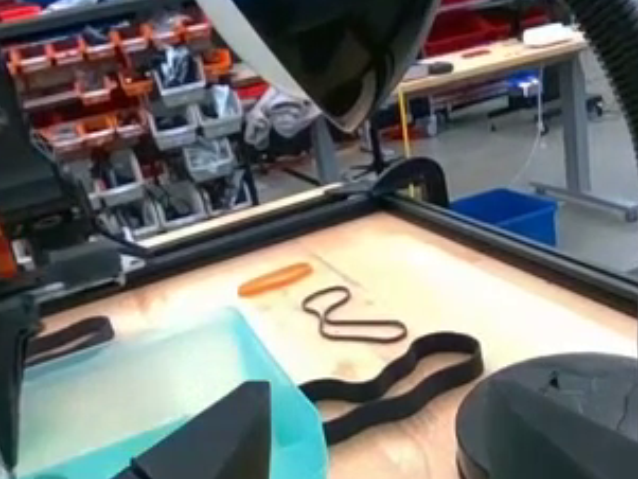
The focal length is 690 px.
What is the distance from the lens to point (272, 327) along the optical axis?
1.849 ft

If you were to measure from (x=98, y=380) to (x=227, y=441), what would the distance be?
0.38 m

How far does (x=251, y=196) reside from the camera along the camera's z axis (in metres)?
2.46

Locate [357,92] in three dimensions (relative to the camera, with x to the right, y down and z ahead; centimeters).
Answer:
(1.4, -5.4, 25.8)

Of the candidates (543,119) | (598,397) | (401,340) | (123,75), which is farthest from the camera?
(543,119)

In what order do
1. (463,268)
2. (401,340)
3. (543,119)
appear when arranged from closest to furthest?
(401,340) → (463,268) → (543,119)

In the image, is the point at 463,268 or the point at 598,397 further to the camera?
the point at 463,268

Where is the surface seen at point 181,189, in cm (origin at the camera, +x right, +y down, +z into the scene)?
(-48.3, -17.0, 241.3)

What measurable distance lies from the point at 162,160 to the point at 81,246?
2.10 meters

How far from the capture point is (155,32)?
2.27 metres

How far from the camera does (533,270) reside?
0.57 meters

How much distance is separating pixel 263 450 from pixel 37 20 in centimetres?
244.6

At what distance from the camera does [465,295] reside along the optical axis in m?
0.55

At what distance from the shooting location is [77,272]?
34.0cm

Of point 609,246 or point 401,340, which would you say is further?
point 609,246

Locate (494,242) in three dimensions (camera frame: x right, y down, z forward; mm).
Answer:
(158, 4, 623)

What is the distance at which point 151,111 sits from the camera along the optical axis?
2.30 meters

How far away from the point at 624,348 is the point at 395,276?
0.23 metres

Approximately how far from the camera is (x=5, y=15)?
2.23 meters

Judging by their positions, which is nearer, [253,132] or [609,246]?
[253,132]

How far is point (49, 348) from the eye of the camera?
611 mm

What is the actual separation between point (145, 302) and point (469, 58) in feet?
7.79

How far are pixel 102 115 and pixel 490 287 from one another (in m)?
2.03
